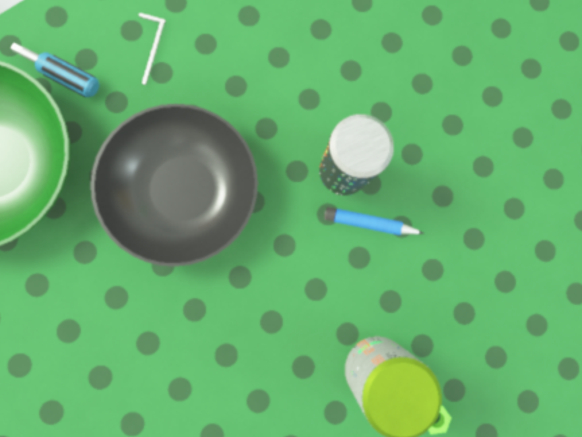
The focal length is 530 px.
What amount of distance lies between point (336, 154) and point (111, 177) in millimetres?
239

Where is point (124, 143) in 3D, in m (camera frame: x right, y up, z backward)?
(-0.165, 0.075, -0.536)

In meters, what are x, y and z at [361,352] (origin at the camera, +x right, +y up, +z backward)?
(0.068, -0.127, -0.505)

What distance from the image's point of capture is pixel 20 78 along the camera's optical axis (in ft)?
1.738

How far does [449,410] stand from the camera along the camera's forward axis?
1.798ft

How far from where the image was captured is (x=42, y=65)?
546mm

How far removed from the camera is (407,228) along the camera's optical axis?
55.0 centimetres

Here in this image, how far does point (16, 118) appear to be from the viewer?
0.558 meters

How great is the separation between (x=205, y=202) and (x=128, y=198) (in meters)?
0.076

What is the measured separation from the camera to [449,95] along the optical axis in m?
0.573

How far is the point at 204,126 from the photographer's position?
541mm

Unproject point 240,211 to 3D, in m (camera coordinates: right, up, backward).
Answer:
(-0.050, 0.008, -0.535)

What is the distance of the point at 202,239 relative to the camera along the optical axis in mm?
542

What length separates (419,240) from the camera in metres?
0.561
